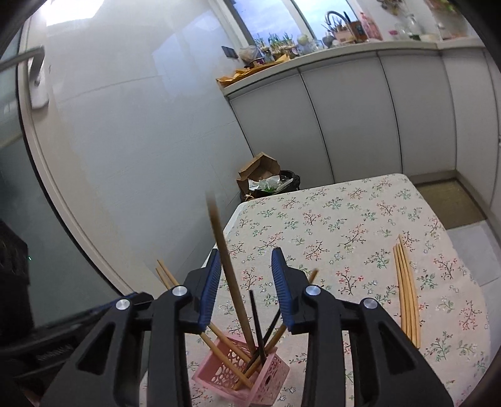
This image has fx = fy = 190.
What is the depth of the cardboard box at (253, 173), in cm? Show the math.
True span ≈ 21.0 cm
Edges: (237, 184), (275, 160)
Span in pixels = √((275 - 237)² + (184 - 160)²) = 45 px
Distance from the camera = focal length · true span / span in pixels = 190 · 21.0 / 45 = 88.7 cm
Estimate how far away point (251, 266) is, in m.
0.427
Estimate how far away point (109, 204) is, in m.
0.401
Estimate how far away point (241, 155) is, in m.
0.968
